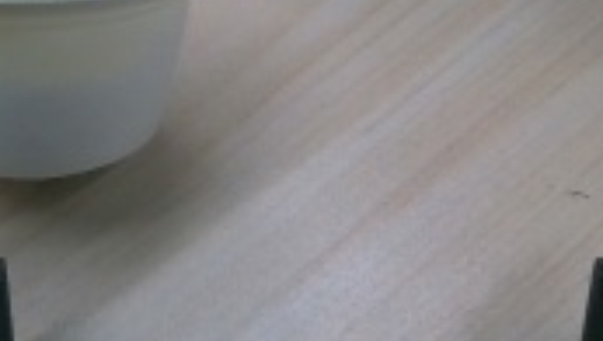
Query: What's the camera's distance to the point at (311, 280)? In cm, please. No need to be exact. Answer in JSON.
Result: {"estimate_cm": 11}
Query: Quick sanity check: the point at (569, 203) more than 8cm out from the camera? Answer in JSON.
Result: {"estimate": true}
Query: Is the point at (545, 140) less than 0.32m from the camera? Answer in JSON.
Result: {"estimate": true}
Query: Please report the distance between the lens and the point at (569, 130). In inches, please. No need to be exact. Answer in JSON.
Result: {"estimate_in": 5}
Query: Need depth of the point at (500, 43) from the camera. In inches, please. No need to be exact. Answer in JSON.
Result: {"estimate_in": 6}
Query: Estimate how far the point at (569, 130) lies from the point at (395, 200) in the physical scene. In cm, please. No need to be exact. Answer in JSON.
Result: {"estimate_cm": 3}
